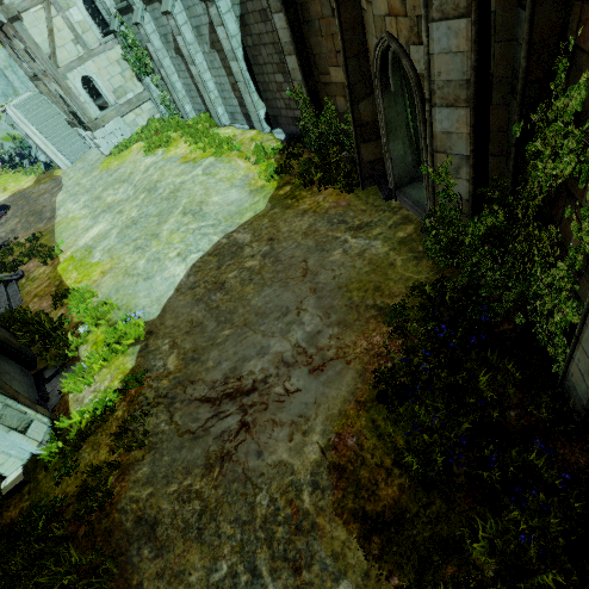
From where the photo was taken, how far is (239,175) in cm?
1512

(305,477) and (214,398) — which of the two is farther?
(214,398)

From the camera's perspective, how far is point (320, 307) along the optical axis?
870cm

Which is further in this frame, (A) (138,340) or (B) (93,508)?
(A) (138,340)

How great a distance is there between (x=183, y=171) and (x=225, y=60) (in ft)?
16.1

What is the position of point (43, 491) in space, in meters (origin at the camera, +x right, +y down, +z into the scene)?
(-4.87, 3.86, 7.63)

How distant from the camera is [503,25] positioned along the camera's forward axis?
5432mm

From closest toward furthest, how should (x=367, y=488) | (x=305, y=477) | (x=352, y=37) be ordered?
(x=367, y=488) → (x=305, y=477) → (x=352, y=37)

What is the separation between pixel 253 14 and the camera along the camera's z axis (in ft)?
44.2

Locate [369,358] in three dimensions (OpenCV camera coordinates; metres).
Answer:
(1.46, 1.23, 7.26)

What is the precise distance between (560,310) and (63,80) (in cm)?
2570

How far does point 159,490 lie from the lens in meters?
6.84

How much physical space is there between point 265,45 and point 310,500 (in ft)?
47.8

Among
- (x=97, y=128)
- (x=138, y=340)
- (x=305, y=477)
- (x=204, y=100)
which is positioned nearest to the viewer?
(x=305, y=477)

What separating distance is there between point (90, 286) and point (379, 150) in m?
9.94

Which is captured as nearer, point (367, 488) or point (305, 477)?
point (367, 488)

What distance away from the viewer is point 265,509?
6.10m

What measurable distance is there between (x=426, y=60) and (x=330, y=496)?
7.00 m

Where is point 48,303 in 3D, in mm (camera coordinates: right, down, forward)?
(-8045, 308, 13015)

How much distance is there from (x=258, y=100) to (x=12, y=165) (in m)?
25.2

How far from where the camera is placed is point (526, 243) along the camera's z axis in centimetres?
665

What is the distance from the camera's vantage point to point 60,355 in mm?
10950

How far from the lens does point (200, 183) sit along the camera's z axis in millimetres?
15177
